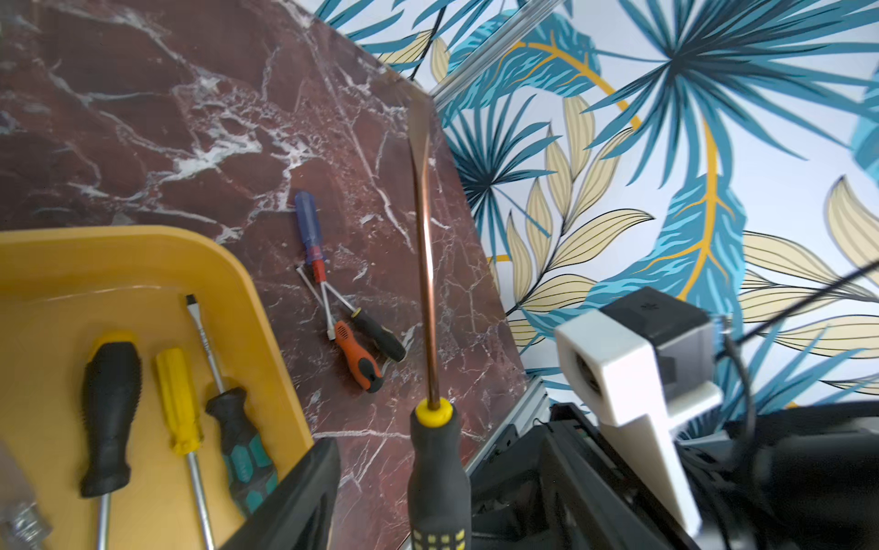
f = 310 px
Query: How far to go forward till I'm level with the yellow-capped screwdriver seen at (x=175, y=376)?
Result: Around 9.9 centimetres to go.
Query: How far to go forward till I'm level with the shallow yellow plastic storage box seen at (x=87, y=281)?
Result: Around 11.4 centimetres to go.
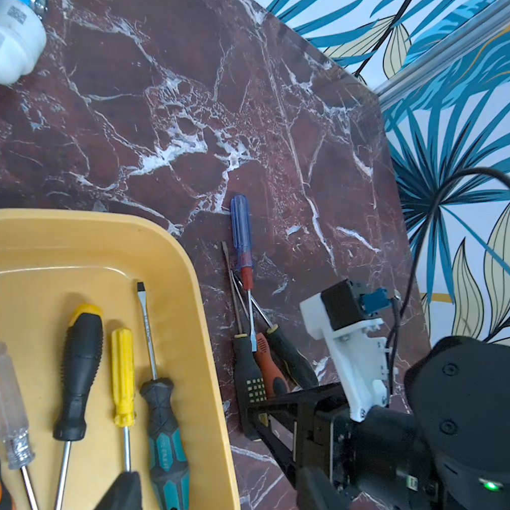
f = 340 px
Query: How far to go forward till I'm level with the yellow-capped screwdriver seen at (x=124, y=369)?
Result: Around 14.2 centimetres to go.
